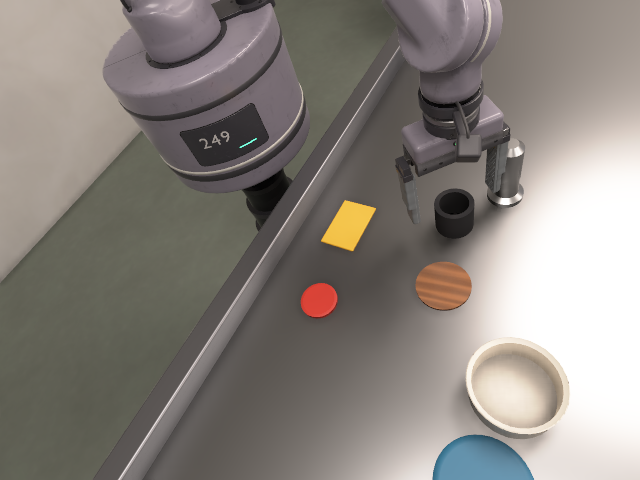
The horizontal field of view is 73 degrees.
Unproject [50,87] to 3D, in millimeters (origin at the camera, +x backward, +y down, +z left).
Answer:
(-2167, -760, 1343)

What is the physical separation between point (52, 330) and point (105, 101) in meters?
1.274

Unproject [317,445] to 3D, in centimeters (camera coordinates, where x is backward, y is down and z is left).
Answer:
(-53.7, 25.4, 0.3)

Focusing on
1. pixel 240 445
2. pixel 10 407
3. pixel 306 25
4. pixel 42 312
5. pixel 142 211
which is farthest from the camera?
pixel 306 25

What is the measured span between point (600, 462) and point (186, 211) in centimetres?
198.4

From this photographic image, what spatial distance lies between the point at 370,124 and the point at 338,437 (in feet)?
1.850

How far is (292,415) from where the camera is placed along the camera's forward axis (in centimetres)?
56.6

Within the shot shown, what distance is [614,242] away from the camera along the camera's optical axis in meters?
0.586

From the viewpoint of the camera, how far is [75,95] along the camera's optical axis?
2280mm

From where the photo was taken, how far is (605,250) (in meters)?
0.583

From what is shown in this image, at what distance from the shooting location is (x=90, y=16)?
2.239m

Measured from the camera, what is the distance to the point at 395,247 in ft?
2.199

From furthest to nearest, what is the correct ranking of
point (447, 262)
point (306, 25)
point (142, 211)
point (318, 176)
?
point (306, 25)
point (142, 211)
point (318, 176)
point (447, 262)

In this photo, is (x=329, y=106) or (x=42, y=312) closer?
(x=42, y=312)

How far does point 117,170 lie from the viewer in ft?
8.195

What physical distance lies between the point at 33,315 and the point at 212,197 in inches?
38.81

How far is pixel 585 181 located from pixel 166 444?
70.8 cm

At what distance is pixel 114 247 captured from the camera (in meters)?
2.141

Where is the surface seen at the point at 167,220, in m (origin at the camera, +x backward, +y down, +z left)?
(-2.153, -0.097, 0.755)

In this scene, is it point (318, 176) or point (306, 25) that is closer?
point (318, 176)

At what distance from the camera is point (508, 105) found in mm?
778

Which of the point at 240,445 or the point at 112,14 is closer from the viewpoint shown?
the point at 240,445

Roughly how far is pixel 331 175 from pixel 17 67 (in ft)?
6.591
